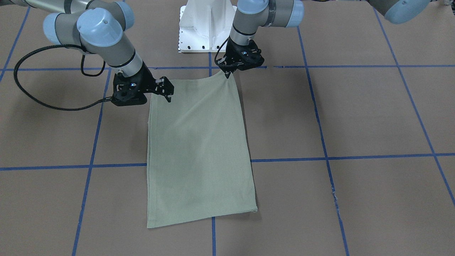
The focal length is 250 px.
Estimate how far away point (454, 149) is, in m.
0.894
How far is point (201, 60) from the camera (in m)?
1.012
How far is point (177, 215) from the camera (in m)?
0.754
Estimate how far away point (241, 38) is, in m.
0.726
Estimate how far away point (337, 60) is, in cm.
105.5
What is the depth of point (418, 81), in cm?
101.9
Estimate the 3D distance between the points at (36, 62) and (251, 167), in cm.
93.7
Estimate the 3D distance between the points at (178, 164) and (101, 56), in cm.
40.8
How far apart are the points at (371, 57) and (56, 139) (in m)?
1.282
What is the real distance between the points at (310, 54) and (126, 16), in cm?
74.3
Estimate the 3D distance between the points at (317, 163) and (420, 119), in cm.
47.4
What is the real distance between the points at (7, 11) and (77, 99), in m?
0.581
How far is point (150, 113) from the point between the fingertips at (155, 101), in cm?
12.9
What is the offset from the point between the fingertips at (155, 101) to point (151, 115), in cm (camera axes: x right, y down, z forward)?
-5.2, 3.6, 11.7
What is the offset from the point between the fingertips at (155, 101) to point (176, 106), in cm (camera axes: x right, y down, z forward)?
3.6, 0.3, 13.7
